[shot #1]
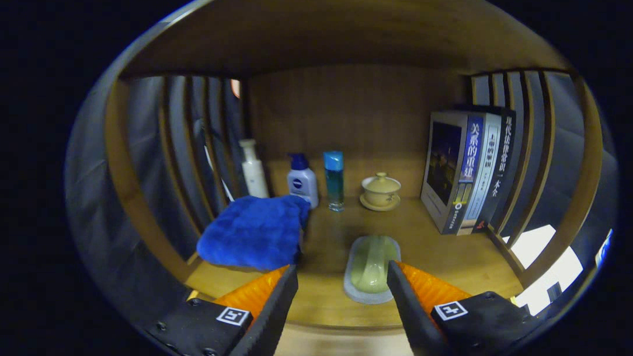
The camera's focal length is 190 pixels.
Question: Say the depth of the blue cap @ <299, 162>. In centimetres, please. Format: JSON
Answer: {"estimate_cm": 40.4}

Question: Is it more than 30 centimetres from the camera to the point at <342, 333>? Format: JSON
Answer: {"estimate": false}

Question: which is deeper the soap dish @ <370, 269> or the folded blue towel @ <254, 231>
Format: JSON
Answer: {"estimate": "folded blue towel"}

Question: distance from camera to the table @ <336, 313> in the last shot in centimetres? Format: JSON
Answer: {"estimate_cm": 18.0}

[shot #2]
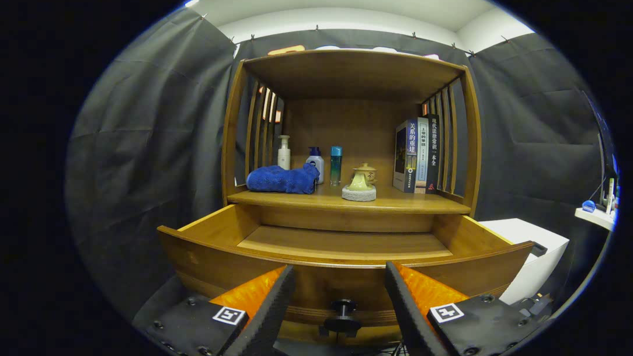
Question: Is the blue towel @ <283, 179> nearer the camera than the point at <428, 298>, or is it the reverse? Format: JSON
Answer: {"estimate": "point at <428, 298>"}

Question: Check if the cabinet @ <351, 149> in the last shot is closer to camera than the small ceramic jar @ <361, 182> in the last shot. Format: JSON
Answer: {"estimate": false}

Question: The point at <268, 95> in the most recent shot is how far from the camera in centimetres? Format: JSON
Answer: {"estimate_cm": 59.0}

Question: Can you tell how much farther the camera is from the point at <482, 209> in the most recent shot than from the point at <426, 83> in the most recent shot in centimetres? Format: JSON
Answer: {"estimate_cm": 54.3}

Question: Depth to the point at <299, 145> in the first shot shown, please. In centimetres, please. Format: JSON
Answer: {"estimate_cm": 46.7}

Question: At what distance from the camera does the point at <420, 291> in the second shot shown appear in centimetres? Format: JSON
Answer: {"estimate_cm": 8.8}

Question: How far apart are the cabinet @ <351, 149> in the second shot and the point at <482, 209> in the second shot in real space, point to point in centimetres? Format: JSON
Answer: {"estimate_cm": 116.3}

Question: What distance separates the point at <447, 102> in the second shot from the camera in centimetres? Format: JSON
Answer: {"estimate_cm": 44.4}

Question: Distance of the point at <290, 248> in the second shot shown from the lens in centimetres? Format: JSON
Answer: {"estimate_cm": 39.8}

